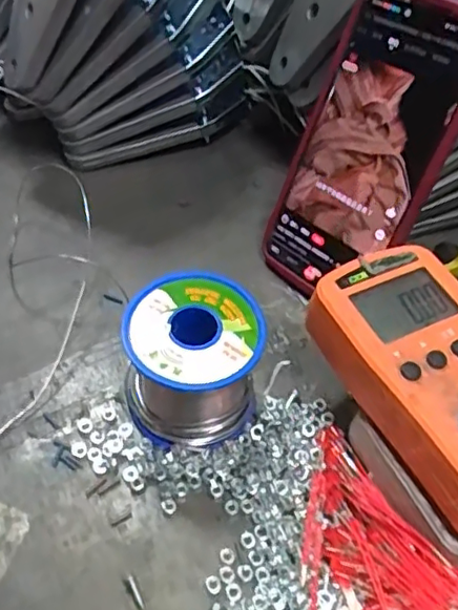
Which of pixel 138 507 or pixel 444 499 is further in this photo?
pixel 138 507

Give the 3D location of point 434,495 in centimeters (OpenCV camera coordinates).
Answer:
(8.3, 7.7, 26.3)

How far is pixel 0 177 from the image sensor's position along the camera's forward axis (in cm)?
44.8

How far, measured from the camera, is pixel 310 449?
1.039 ft

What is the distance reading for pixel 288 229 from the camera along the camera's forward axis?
1.289 ft

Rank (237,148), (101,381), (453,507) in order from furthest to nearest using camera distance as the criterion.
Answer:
(237,148) → (101,381) → (453,507)

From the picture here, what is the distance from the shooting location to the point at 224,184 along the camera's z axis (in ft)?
1.490

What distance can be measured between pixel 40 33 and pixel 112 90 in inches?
2.37

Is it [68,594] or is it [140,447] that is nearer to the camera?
[68,594]

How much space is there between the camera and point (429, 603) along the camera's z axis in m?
0.258

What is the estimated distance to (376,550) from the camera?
279mm

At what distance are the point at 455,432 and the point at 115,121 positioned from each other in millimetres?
308

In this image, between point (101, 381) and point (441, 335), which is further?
point (101, 381)

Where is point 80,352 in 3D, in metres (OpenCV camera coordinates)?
(-0.085, 0.027, 0.358)

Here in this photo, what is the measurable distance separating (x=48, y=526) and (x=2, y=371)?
9.3cm

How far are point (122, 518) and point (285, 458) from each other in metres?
0.083

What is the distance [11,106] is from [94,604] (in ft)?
1.234

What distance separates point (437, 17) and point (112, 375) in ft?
0.816

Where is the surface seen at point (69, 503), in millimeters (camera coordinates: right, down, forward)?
(-76, 94, 300)

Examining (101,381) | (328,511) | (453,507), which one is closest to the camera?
(453,507)

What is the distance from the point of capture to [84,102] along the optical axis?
419 millimetres

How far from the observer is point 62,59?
390 mm

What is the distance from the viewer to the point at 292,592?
275 millimetres
